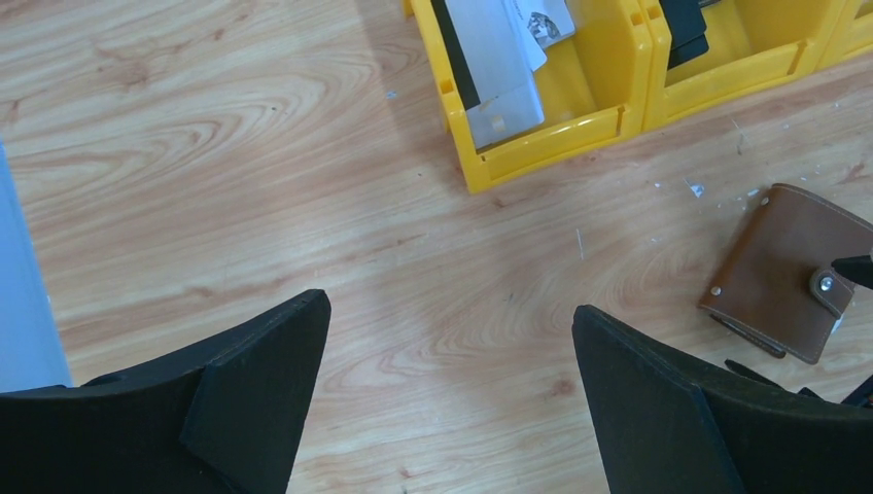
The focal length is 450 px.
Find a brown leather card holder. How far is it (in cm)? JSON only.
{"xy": [777, 295], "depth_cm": 30.0}
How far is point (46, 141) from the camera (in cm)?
32.5
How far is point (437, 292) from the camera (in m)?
0.322
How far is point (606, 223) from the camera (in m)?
0.321
